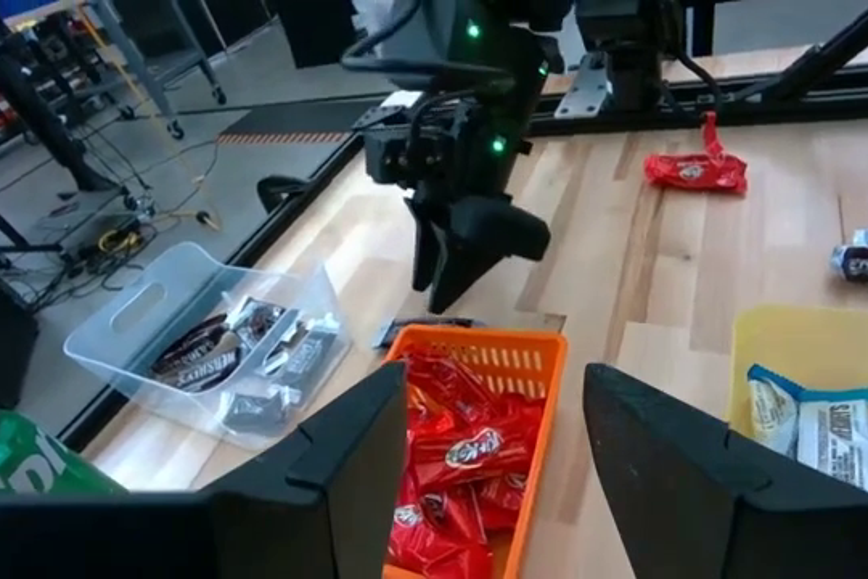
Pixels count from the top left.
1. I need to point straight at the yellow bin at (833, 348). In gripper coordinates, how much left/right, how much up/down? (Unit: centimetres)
To center the yellow bin at (833, 348) on the tool axis, the gripper moves 19 centimetres to the right and 7 centimetres down.
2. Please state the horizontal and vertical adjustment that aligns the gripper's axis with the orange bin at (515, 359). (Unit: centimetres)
Go 3 centimetres to the right and 10 centimetres down.
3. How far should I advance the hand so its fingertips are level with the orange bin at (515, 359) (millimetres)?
Approx. 199 millimetres.
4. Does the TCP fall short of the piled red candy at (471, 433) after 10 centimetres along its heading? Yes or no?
yes
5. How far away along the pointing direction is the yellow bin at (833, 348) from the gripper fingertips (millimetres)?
About 153 millimetres, forward only.
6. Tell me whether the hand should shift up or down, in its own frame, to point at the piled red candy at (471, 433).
It's down.
